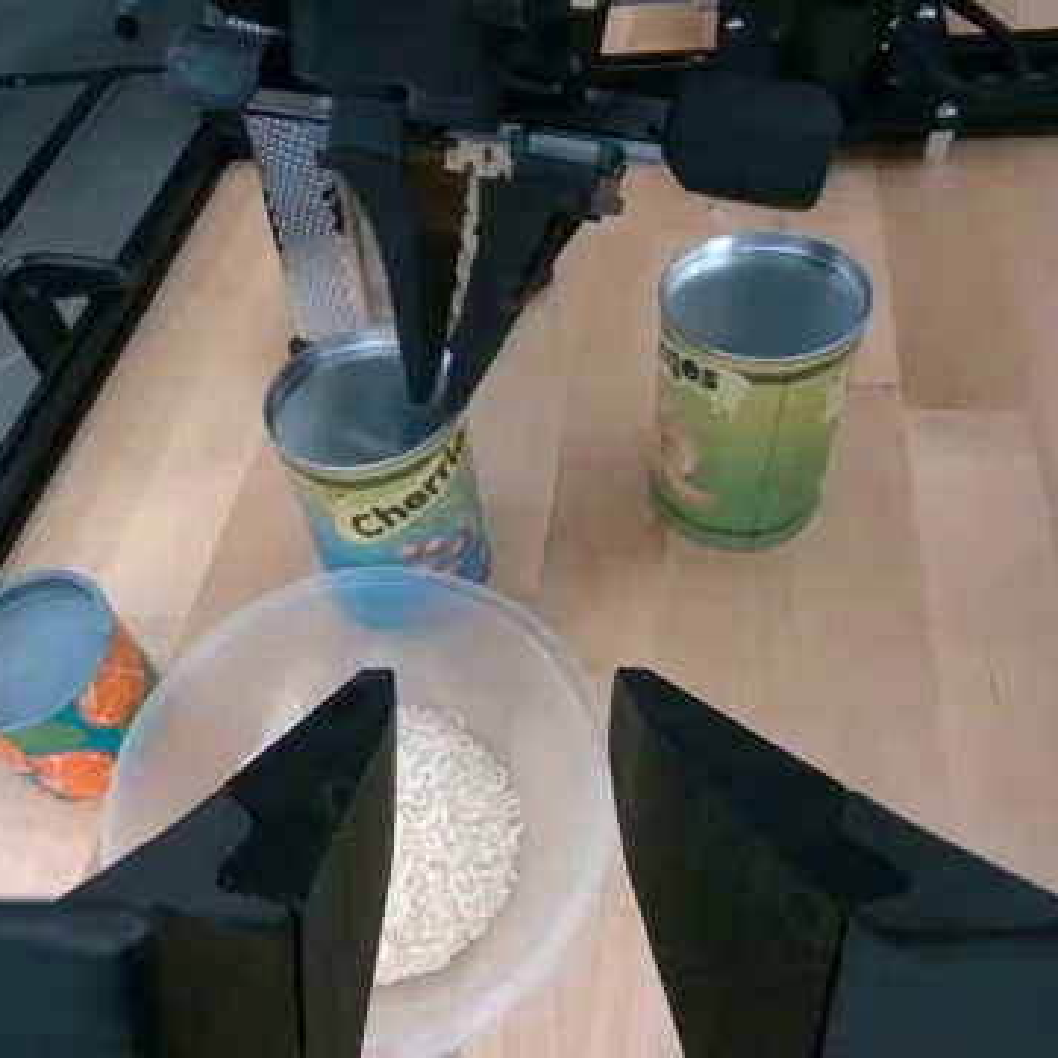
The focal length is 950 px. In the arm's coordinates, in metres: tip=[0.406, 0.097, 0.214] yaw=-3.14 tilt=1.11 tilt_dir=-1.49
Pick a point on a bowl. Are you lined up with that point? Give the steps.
Bowl: pixel (456, 847)
Going straight down, the gripper lands: below the image
Error right in the image ≈ -0.027 m
Error up in the image ≈ 0.076 m
Image right, in the arm's axes = (cos(yaw), sin(yaw)) = (cos(-3.14), sin(-3.14)) = (-1.000, -0.002)
Image up, in the arm's axes = (-sin(yaw), cos(yaw)) = (0.002, -1.000)
Move = error right × image right + error up × image up = -0.027 × (-1.000, -0.002) + 0.076 × (0.002, -1.000) = (0.027, -0.076) m
New position = tip + move = (0.406, 0.097) + (0.027, -0.076) = (0.433, 0.021) m
Distance to move = √(0.027² + (-0.076)²) = 0.081 m
Lined up (within 0.02 m)? 0.081 ≥ 0.02, so no
